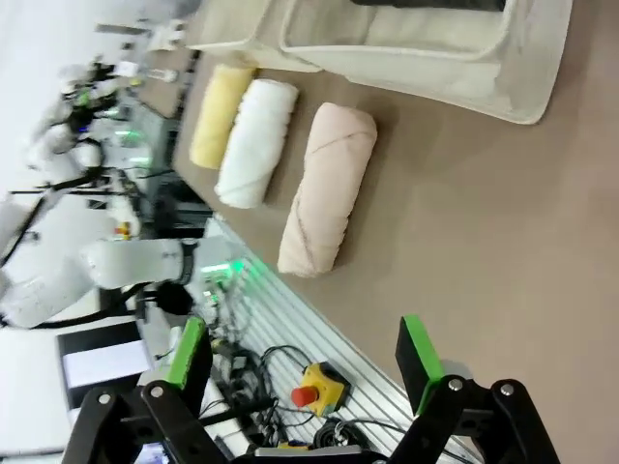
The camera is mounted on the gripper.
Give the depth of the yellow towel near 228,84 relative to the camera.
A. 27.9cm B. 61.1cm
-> B. 61.1cm
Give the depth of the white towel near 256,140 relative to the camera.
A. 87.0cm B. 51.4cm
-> B. 51.4cm
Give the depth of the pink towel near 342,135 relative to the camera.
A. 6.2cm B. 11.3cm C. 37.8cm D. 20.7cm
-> C. 37.8cm
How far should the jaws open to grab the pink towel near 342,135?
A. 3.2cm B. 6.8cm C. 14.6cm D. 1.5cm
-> B. 6.8cm
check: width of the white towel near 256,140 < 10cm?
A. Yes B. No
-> A. Yes
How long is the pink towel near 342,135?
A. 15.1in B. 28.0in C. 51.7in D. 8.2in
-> D. 8.2in
